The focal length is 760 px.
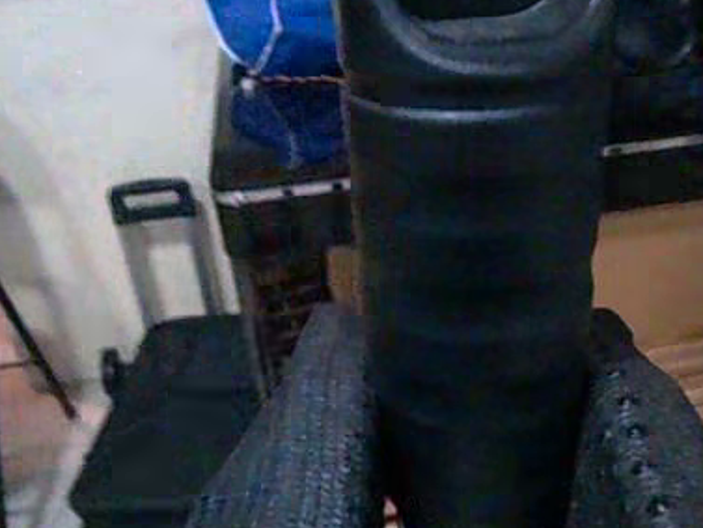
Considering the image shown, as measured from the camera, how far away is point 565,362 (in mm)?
72

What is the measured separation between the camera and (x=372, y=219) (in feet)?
0.234

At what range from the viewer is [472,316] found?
0.069m

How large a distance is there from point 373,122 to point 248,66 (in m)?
0.950

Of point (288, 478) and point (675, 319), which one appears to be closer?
point (288, 478)

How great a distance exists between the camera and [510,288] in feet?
0.222

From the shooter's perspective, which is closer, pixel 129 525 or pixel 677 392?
pixel 677 392

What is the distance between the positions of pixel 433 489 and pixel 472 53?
0.045 metres

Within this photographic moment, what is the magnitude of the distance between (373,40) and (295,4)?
93.7 cm

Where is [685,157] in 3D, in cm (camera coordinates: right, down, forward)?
(32.7, -10.5, 71.5)

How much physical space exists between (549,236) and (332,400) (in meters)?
0.028

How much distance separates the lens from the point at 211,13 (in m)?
1.040

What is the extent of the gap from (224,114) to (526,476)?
81.5 cm

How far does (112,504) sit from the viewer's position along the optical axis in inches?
37.26

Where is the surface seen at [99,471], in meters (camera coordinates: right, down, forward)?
(-0.331, 0.273, 1.008)

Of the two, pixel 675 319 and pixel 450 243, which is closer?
pixel 450 243

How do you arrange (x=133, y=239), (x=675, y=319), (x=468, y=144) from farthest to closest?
1. (x=133, y=239)
2. (x=675, y=319)
3. (x=468, y=144)

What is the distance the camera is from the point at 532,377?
7.2cm

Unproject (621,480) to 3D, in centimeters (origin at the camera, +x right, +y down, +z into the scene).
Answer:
(2.5, 2.0, 6.6)

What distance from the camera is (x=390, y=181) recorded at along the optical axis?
0.068 m

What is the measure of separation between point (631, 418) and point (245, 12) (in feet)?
3.241

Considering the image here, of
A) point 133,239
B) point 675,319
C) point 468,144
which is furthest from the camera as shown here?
point 133,239

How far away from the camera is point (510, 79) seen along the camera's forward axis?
0.061 metres
